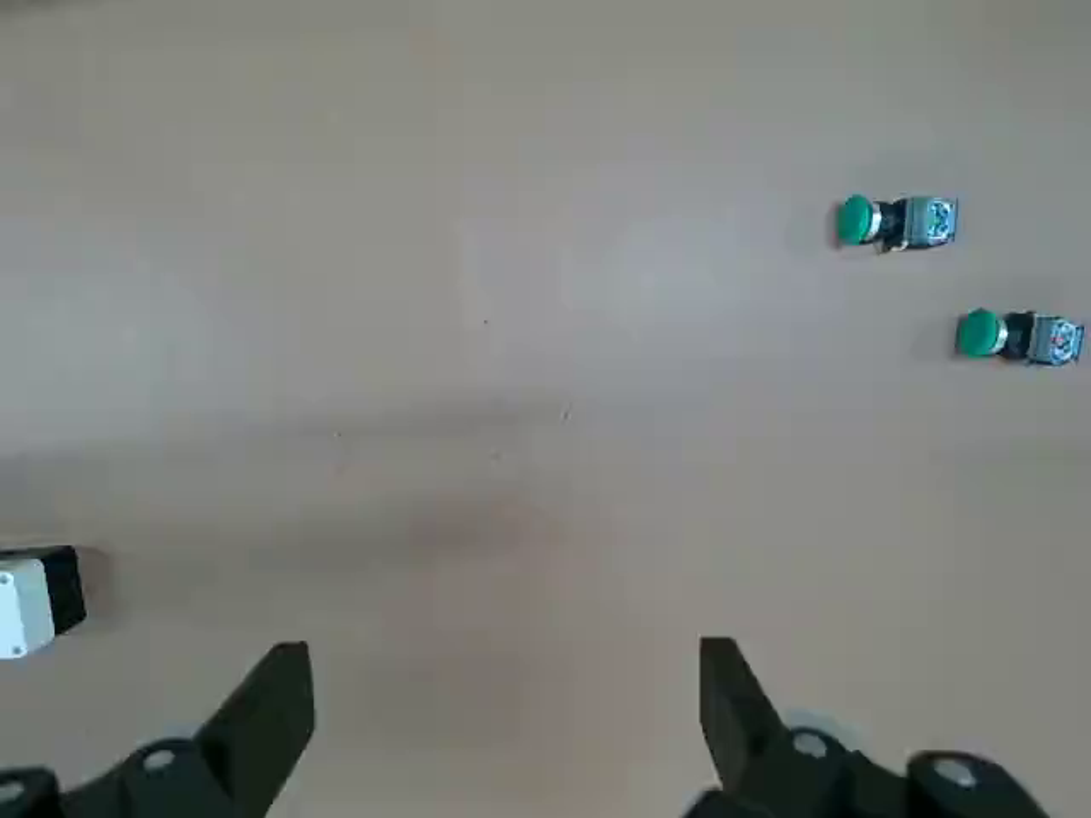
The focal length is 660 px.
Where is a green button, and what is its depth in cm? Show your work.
Position in the image: (982, 333)
Endpoints: (981, 309), (981, 355)
Span in the image = 355 - 309 = 46 px
Physical span ≈ 3.7 cm
Distance from the camera = focal length · physical span / span in the image = 660 · 3.7 / 46 = 53.1 cm
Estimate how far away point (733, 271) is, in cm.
53.3
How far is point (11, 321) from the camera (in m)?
0.554
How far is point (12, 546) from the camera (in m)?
0.575
